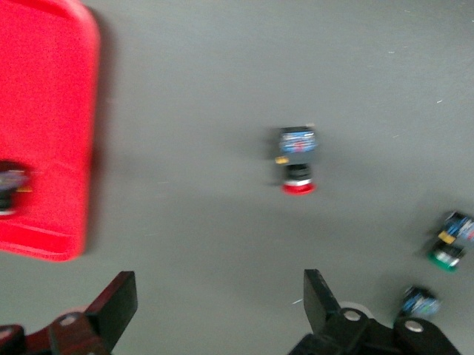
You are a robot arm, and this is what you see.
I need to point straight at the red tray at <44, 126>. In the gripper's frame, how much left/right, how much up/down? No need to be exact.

Aligning the claw with the red tray at <44, 126> in the gripper frame takes 23 centimeters to the left and 11 centimeters up.

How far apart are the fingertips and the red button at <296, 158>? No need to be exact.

20 centimeters in a straight line.

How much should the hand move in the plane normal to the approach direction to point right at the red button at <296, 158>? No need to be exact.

It's 8 centimeters to the right and 7 centimeters up.

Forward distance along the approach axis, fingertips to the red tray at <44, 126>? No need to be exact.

19 centimeters along the approach axis.

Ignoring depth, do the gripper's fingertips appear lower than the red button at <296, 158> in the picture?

Yes.

